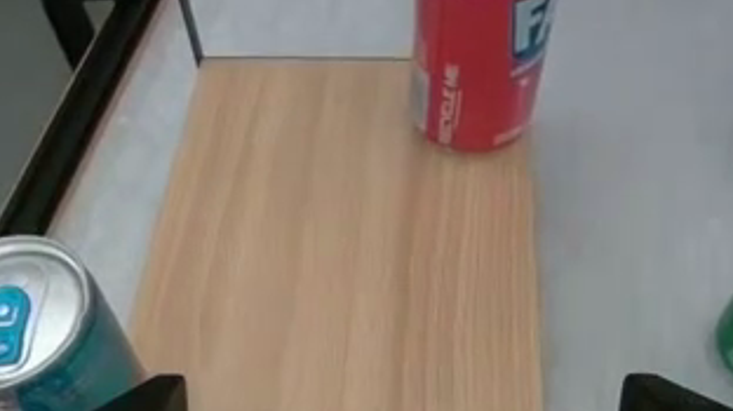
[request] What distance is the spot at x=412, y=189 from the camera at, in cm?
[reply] Roughly 40.6 cm.
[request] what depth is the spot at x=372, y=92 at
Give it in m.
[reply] Roughly 0.448 m.
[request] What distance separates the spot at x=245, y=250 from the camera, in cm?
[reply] Roughly 38.5 cm.
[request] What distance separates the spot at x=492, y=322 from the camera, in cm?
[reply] Roughly 35.6 cm.
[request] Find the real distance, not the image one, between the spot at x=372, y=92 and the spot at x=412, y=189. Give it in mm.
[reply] Roughly 73 mm.
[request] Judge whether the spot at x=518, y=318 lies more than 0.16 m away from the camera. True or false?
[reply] True.
